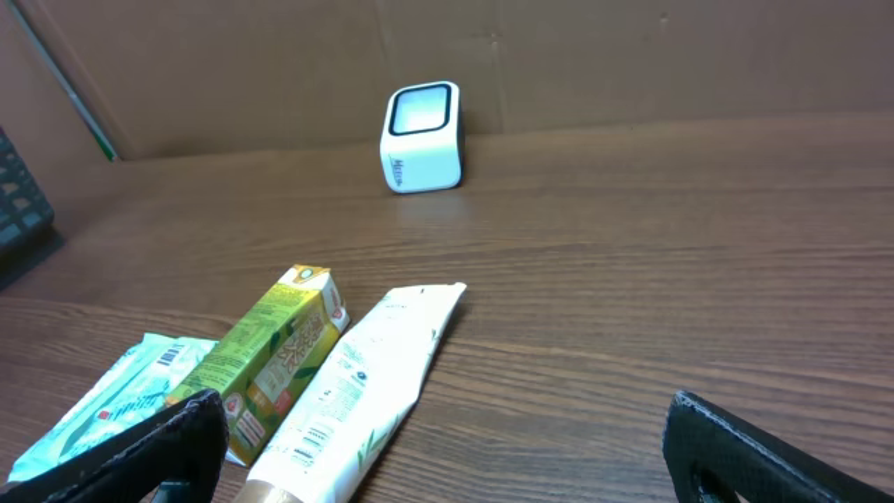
**If a robot told to pick up whichever of the teal packet seen at column 122, row 400 or the tube seen at column 358, row 398 is on the right grabbed the wrong one, which did it grab?
A: the teal packet
B: the tube**
A

**If the teal packet seen at column 122, row 400 were nudged slightly to the right from the camera's view, would the teal packet seen at column 122, row 400 and the tube seen at column 358, row 398 end up closer together or further apart?
A: closer together
B: further apart**
A

